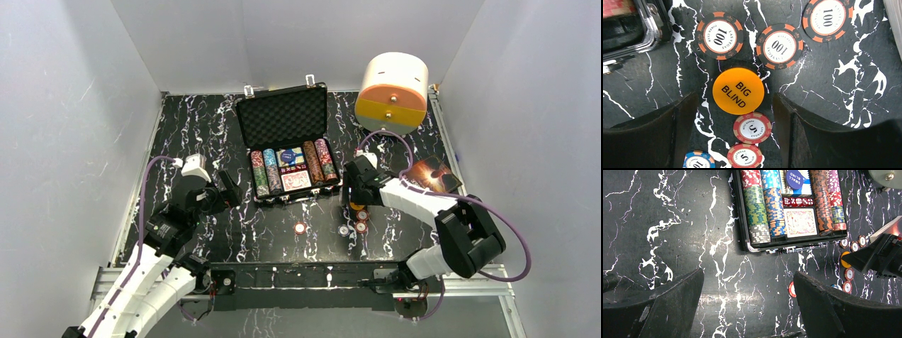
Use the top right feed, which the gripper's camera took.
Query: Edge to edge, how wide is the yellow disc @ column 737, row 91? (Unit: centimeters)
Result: 4.8 cm
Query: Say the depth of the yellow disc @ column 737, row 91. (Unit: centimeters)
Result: 15.5 cm
